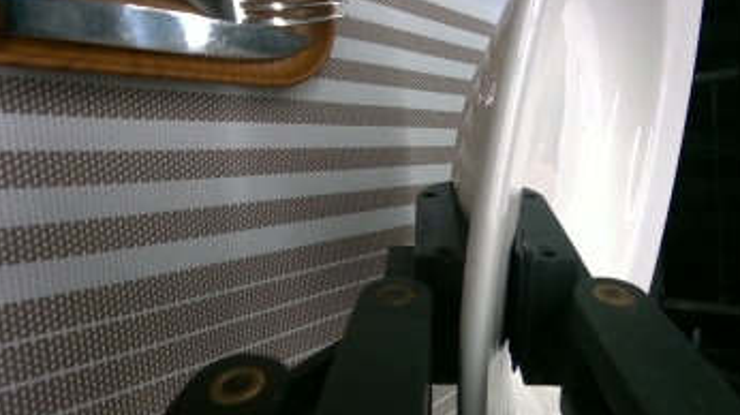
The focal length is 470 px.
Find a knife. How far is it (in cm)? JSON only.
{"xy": [35, 16], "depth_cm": 13.7}
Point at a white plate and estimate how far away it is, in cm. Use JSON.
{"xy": [574, 120], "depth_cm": 17.1}
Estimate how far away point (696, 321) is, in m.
1.558
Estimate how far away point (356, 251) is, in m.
0.238
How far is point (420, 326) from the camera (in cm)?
6.4
